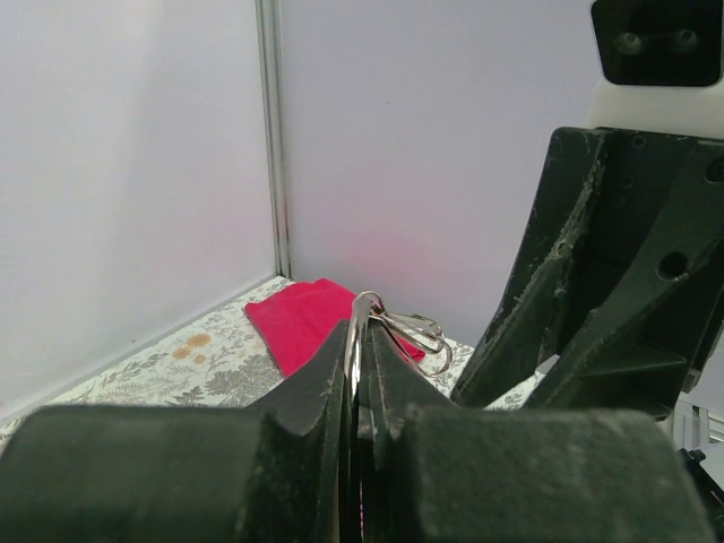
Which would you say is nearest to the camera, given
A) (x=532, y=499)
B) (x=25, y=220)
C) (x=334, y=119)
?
(x=532, y=499)

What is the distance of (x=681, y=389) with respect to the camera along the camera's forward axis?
0.560 ft

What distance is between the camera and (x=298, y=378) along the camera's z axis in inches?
3.68

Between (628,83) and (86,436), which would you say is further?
(628,83)

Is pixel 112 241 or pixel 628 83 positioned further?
pixel 112 241

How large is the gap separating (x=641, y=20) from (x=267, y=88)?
0.790 metres

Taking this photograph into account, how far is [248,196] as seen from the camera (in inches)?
34.85

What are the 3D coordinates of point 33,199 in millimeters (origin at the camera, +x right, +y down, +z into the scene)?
(-439, -103, 575)

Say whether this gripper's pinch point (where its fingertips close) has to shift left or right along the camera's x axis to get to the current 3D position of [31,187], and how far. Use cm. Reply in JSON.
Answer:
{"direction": "left", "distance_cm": 43.3}

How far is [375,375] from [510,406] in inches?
23.88

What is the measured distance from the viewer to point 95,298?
68.1 cm

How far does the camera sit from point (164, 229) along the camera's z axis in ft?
2.463

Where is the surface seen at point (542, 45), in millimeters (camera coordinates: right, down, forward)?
(240, -313, 588)

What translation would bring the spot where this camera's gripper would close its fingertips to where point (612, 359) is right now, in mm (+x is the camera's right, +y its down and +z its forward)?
(90, 10, 2)

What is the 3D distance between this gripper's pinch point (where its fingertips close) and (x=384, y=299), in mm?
753

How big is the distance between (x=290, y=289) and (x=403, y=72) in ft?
1.459

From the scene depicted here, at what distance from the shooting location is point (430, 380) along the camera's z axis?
68.9 cm

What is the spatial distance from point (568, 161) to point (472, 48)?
1.818 feet

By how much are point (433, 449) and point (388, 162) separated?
0.781 meters

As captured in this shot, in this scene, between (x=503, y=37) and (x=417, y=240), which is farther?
(x=417, y=240)

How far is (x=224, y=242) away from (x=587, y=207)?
2.580ft

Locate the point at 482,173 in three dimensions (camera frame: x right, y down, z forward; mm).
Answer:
(187, -165, 697)

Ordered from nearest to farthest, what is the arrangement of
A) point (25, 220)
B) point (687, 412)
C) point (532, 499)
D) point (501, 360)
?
1. point (532, 499)
2. point (501, 360)
3. point (25, 220)
4. point (687, 412)

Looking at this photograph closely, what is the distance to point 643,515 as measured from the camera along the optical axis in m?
0.029

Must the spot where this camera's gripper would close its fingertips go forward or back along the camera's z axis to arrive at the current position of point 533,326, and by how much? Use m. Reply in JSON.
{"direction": "forward", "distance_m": 0.018}

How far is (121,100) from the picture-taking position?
0.634 meters

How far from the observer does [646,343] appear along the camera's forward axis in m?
0.164
